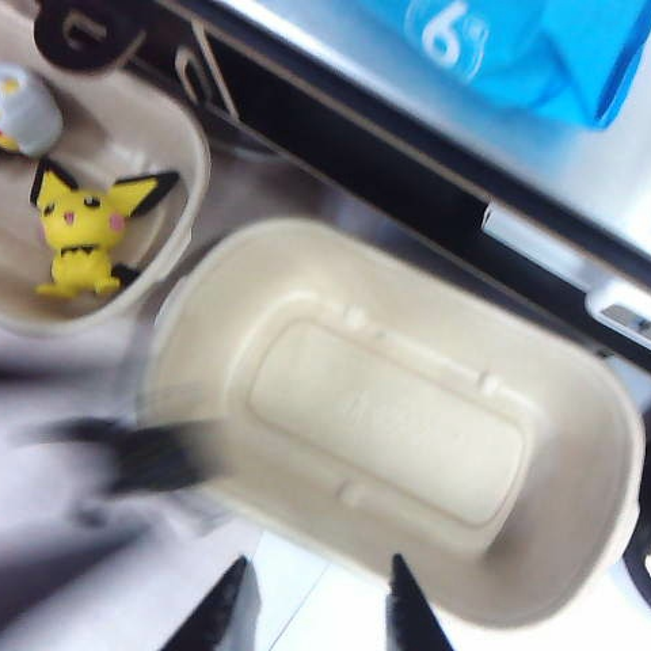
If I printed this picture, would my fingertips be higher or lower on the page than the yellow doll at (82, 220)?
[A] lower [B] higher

[A] lower

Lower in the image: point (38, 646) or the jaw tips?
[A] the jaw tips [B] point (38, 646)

[B] point (38, 646)

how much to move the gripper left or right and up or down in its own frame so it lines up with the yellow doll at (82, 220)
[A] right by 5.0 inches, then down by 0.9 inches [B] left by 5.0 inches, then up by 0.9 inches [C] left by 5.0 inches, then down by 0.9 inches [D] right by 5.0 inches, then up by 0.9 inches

[C] left by 5.0 inches, then down by 0.9 inches

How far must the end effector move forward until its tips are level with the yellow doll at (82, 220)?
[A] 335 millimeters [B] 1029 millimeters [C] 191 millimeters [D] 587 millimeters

[C] 191 millimeters

